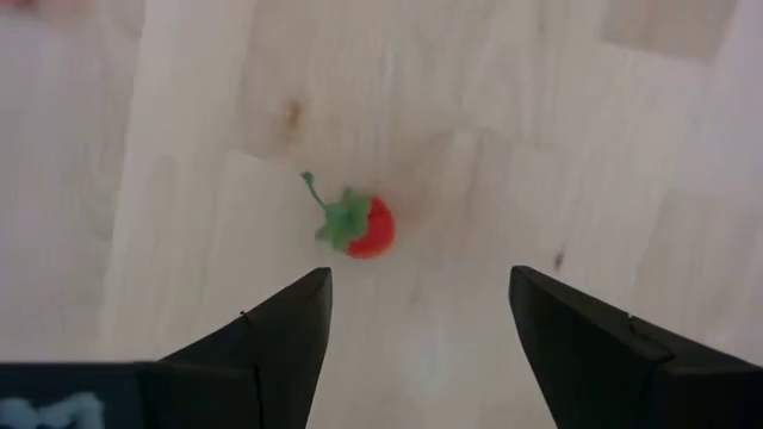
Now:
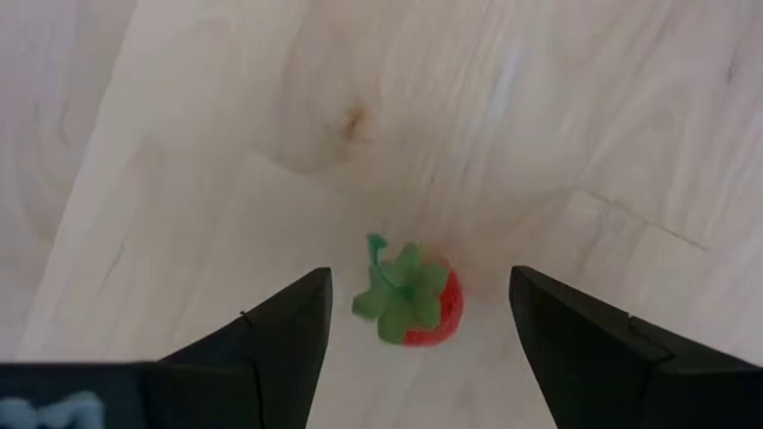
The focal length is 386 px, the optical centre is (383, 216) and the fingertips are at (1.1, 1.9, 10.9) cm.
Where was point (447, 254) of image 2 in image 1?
[377, 194]
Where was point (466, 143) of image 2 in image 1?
[373, 112]
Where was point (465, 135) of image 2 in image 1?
[371, 107]
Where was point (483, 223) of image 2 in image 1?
[397, 167]
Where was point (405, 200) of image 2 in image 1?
[339, 164]
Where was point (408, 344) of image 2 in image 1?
[357, 256]
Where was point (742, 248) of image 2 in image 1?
[582, 148]
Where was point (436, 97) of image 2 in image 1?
[345, 85]
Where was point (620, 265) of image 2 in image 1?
[500, 175]
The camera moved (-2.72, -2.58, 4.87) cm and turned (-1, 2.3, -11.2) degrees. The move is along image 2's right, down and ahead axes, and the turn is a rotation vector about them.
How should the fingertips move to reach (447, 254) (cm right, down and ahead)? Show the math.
Same point in image 1: (377, 194)
Lens distortion: small
Without the rotation = (377, 194) rotated by (1, -2.3, 11.2) degrees = (367, 185)
Parallax in x = 367 - 447 = -80 px
Pixels from centre = 367 - 383 = -16 px
Depth = (focal length * move right - pixels from centre * move ahead) / parallax = (386 * (-2.72) - (-16) * 4.87) / (-80) = (-1049.92 - (-77.92)) / (-80) = -972 / (-80) = 12.2 cm
Right of the camera = (x - centre x) * depth / focal length = (447 - 383) * 12.2 / 386 = 2.0 cm
Down from the camera = (y - centre y) * depth / focal length = (254 - 216) * 12.2 / 386 = 1.2 cm
Offset = (right, down, depth) - fingertips = (2.0, 1.2, 12.2) - (1.1, 1.9, 10.9) = (0.9, -0.7, 1.3) cm
If I closed now, would that point be between the fingertips? maybe
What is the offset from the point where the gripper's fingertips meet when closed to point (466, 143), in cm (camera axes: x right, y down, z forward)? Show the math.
Same point in image 1: (373, 112)
Lens distortion: small
Without the rotation = (373, 112) rotated by (1, -2.3, 11.2) degrees = (379, 103)
Parallax in x = 379 - 466 = -87 px
Pixels from centre = 379 - 383 = -4 px
Depth = (focal length * move right - pixels from centre * move ahead) / parallax = (386 * (-2.72) - (-4) * 4.87) / (-87) = (-1049.92 - (-19.48)) / (-87) = -1030.44 / (-87) = 11.8 cm
Right of the camera = (x - centre x) * depth / focal length = (466 - 383) * 11.8 / 386 = 2.5 cm
Down from the camera = (y - centre y) * depth / focal length = (143 - 216) * 11.8 / 386 = -2.2 cm
Offset = (right, down, depth) - fingertips = (2.5, -2.2, 11.8) - (1.1, 1.9, 10.9) = (1.4, -4.1, 0.9) cm
If I closed now, would that point be between the fingertips? no
